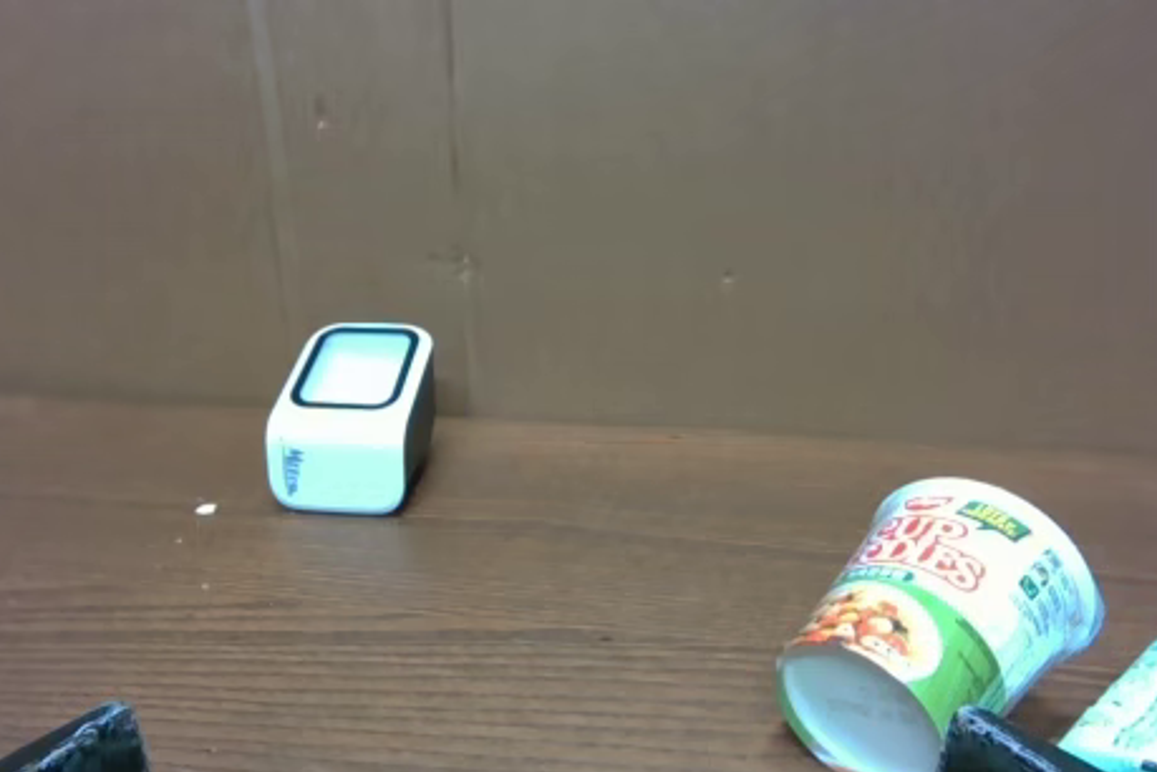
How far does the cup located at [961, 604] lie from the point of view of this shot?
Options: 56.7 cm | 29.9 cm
29.9 cm
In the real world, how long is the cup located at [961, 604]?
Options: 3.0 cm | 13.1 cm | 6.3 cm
13.1 cm
